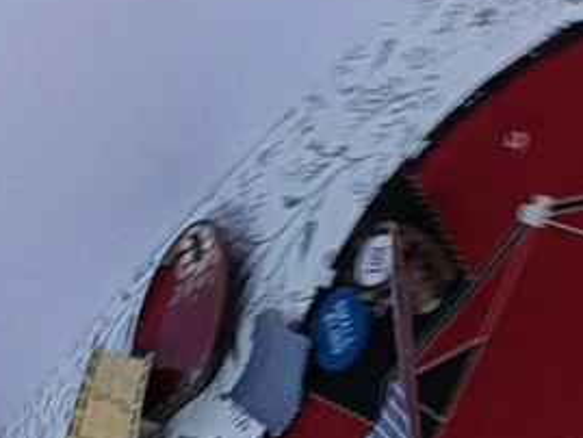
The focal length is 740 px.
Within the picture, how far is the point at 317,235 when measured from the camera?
0.47 metres

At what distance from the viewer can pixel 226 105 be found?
0.56 meters

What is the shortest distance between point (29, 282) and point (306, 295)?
0.39 metres

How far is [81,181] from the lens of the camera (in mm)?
618

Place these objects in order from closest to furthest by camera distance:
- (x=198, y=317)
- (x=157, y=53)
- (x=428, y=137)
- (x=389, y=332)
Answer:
1. (x=389, y=332)
2. (x=428, y=137)
3. (x=157, y=53)
4. (x=198, y=317)

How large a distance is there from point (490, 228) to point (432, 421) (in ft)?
0.31

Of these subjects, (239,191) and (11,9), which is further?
(239,191)

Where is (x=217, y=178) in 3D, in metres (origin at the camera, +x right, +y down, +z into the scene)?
(-0.062, -0.034, 0.624)

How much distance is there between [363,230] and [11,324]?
20.30 inches

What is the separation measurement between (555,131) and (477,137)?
0.05 meters

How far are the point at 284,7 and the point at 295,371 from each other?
243mm

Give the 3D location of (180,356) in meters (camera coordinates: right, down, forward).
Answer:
(-0.086, 0.104, 0.558)

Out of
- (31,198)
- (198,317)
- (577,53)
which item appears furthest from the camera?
(31,198)

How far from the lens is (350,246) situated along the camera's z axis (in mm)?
435

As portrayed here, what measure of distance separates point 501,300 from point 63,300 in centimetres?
55.1

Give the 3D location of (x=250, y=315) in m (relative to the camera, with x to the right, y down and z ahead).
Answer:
(-0.029, 0.066, 0.507)

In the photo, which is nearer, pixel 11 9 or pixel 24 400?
pixel 11 9

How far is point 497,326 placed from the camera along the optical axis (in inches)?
12.47

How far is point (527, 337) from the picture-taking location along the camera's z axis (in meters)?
0.30

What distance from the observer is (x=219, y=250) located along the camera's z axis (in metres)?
0.54

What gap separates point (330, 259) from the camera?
44.8 cm

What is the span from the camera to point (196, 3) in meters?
0.49

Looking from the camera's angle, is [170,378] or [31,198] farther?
[31,198]
